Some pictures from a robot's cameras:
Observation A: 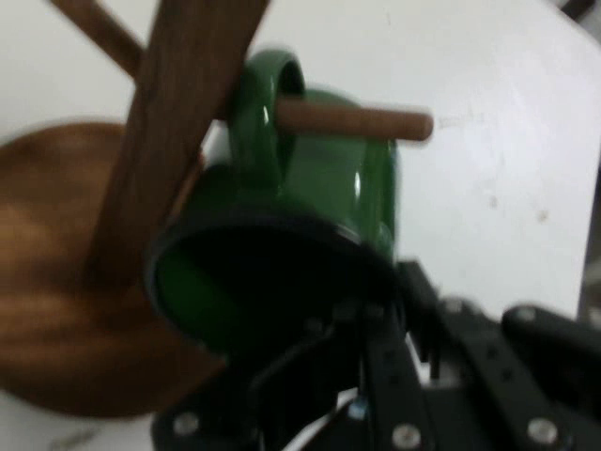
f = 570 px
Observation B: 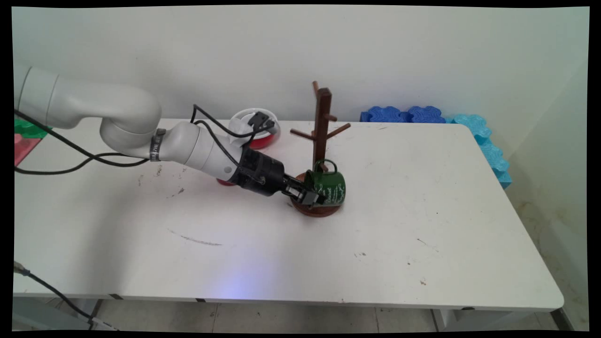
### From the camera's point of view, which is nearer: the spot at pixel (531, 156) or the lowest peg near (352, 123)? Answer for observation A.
The lowest peg near (352, 123).

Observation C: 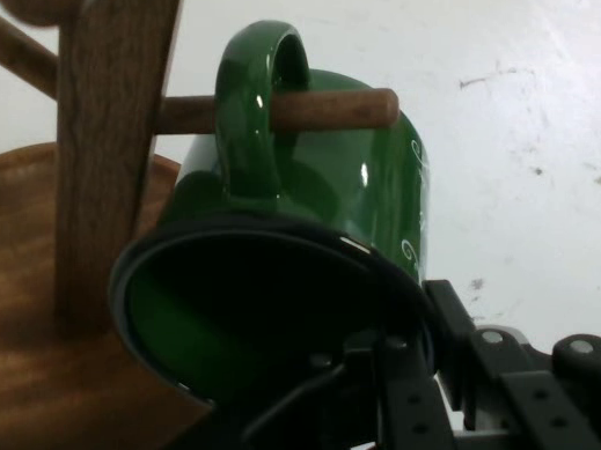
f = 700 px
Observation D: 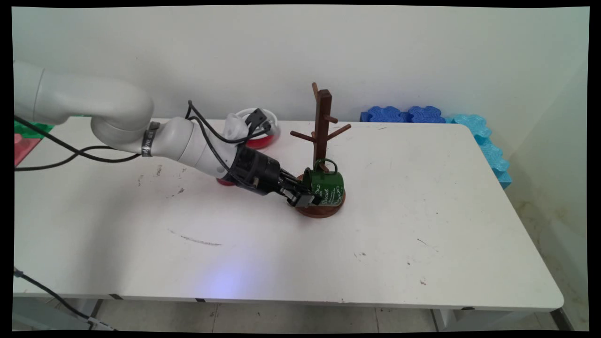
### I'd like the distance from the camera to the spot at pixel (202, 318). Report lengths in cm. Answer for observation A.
About 20.5 cm.

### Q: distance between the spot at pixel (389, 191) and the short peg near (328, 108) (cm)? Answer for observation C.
approx 2.7 cm

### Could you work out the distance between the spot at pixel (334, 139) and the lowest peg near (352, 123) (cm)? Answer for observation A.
It's about 2.7 cm.

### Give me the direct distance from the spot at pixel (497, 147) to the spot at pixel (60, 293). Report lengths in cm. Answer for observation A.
Roughly 34.5 cm.

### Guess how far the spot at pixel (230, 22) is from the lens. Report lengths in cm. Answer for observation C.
That's 41.5 cm.

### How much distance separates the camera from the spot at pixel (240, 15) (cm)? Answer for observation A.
Looks like 12.9 cm.

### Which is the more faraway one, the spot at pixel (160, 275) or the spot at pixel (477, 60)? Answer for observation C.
The spot at pixel (477, 60) lies farther out.

